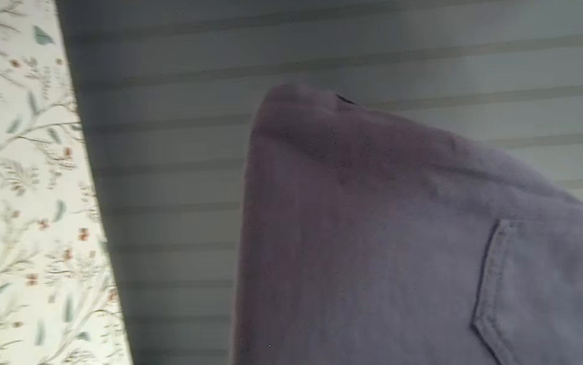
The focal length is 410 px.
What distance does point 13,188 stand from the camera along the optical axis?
1.330ft

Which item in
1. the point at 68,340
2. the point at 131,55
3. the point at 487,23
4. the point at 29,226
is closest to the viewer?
the point at 29,226

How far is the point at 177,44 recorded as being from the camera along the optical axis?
1.803 feet

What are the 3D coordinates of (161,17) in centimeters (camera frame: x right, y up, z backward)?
(-16.8, 19.8, -54.4)

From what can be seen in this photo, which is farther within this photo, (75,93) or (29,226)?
(75,93)

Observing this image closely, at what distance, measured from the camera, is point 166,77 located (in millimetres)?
561

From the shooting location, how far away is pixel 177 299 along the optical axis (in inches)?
25.18

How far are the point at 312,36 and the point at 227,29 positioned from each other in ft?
0.361

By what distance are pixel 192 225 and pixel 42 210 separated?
207 millimetres

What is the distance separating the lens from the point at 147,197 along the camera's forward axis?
60.4 centimetres

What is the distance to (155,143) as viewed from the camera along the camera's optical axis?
584 millimetres

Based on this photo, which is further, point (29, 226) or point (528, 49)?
point (528, 49)

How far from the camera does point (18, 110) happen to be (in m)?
0.418

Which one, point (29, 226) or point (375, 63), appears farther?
point (375, 63)

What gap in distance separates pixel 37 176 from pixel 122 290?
0.874 ft

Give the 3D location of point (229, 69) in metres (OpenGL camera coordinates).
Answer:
(-0.080, 0.138, -0.549)

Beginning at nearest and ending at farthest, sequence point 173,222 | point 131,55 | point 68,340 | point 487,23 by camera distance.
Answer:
1. point 68,340
2. point 487,23
3. point 131,55
4. point 173,222

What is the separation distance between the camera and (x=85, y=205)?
51.4 centimetres

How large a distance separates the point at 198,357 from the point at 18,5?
506 mm

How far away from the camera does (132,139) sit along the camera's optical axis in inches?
23.08

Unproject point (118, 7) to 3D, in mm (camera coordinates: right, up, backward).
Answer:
(-224, 212, -547)

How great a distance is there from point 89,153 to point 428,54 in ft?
1.579

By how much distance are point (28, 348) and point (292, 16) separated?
1.480 feet
